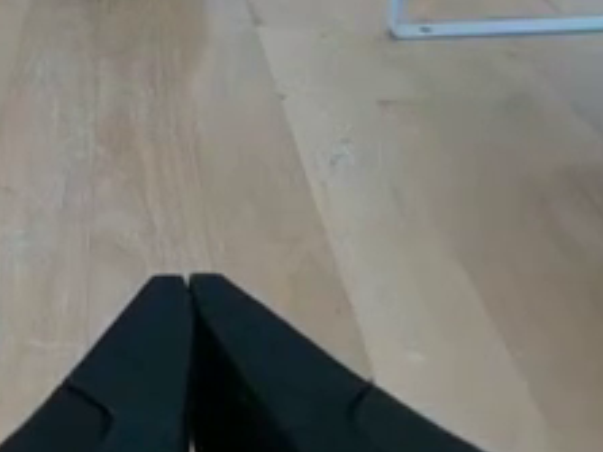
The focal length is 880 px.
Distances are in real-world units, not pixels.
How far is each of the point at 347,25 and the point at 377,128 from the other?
0.415 feet

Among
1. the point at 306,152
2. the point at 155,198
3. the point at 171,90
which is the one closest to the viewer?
the point at 155,198

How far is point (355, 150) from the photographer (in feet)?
1.359

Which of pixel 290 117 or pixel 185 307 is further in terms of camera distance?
pixel 290 117

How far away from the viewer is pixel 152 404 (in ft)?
0.232

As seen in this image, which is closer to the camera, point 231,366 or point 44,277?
point 231,366

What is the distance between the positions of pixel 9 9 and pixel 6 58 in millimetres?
77

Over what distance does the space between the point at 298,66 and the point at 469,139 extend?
0.103 m

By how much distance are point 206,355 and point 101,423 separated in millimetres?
22

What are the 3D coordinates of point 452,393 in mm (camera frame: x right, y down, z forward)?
(45, 52, 298)

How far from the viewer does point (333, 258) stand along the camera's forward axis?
349 millimetres

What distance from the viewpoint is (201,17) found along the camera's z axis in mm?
532

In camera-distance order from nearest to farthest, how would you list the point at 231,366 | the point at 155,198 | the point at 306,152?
the point at 231,366 < the point at 155,198 < the point at 306,152

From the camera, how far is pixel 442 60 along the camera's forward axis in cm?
49.9

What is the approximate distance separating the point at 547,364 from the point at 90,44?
30.4cm

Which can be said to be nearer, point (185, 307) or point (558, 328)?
point (185, 307)

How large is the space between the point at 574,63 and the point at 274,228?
230mm

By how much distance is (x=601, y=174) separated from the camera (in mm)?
416

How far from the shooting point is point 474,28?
0.537 m

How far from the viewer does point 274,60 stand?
48.7 cm

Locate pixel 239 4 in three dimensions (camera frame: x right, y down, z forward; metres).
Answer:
(-0.040, -0.140, 0.552)

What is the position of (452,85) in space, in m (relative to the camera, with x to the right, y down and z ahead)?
(0.075, -0.073, 0.475)

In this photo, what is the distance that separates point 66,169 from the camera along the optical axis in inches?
15.02
